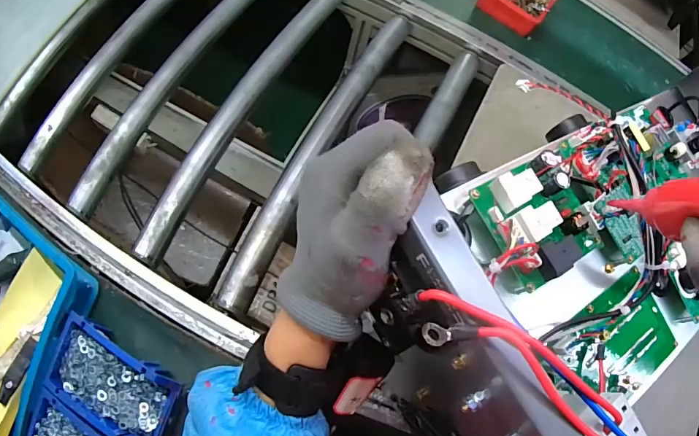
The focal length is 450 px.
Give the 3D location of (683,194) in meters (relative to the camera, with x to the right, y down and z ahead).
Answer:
(0.186, -0.015, 0.202)

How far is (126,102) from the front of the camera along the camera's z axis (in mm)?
923

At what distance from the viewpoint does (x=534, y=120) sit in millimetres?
704

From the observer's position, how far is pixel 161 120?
883mm

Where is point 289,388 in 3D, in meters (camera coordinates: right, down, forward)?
(-0.042, 0.102, 0.261)

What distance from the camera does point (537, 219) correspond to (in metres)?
0.313

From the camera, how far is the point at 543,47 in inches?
31.69

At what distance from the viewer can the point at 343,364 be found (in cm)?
28.9

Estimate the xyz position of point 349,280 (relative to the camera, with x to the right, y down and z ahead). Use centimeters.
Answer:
(0.0, 3.0, 22.0)

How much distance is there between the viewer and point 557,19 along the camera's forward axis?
0.854m

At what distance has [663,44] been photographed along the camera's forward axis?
0.906 meters

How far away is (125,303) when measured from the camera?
0.529 meters
